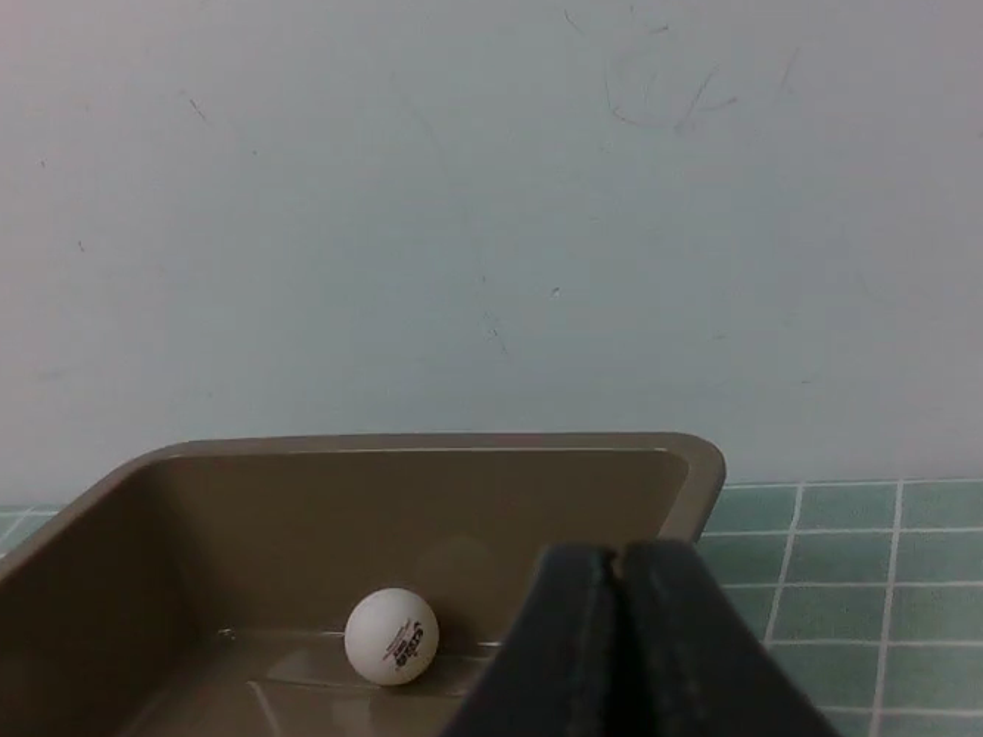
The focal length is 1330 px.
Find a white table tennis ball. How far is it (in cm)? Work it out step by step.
Position in the image: (392, 637)
Edge pixels: (357, 672), (426, 602)
Size in the image = sqrt((426 - 357)^2 + (672 - 602)^2) = 98 px
Actual size ≈ 4.1 cm
Depth = focal length * actual size / size in the image = 1330 * 4.1 / 98 = 55.6 cm
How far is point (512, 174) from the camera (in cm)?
64.4
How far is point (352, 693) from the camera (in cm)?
58.8
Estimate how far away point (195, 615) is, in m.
0.637
